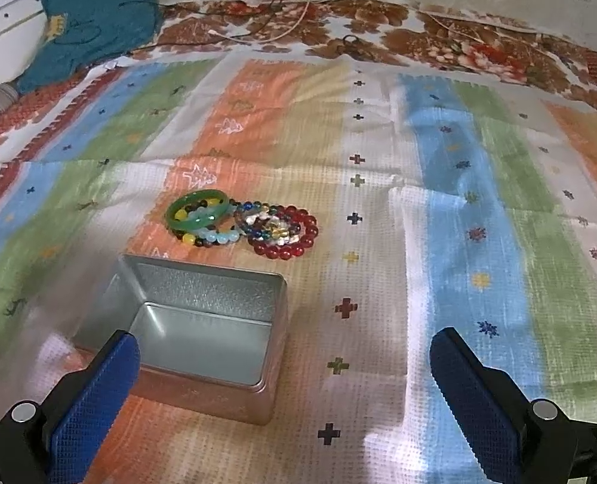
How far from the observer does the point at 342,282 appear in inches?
12.86

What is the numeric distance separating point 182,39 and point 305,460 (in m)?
0.939

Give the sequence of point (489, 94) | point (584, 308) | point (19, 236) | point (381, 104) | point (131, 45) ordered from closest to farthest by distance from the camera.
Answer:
1. point (584, 308)
2. point (19, 236)
3. point (381, 104)
4. point (489, 94)
5. point (131, 45)

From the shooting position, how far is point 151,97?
1.948ft

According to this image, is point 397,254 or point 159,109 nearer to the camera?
point 397,254

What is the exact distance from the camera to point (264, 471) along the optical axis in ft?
0.698

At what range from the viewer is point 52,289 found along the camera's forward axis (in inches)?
12.08

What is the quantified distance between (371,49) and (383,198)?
51.5 centimetres

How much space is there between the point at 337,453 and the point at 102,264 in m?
0.279

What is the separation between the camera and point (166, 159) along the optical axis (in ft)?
1.444

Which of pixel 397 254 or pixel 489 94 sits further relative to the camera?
pixel 489 94

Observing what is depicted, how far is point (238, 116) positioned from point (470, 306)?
0.419 m

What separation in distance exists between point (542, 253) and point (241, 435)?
0.360m

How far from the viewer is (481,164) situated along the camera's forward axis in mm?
436

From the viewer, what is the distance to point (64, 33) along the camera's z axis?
741mm

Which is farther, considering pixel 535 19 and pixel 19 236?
pixel 535 19

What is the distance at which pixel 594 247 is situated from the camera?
35.4 centimetres

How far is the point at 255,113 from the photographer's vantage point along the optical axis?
1.768 feet

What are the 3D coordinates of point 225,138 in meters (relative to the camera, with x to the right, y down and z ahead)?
(-0.103, -0.146, 0.497)

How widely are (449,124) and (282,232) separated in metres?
0.352

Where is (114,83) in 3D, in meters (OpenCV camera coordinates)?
(-0.390, -0.336, 0.657)

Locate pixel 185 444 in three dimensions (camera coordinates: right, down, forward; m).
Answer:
(-0.080, 0.145, 0.224)

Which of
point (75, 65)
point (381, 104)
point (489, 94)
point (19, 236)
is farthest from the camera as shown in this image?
point (75, 65)
